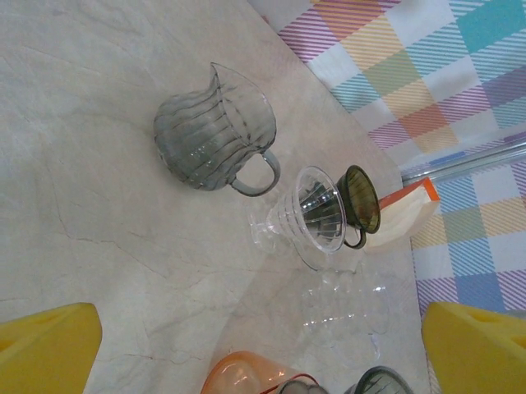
Find: distance between gripper tips and the jug at (209, 130).
=> 22.6 cm
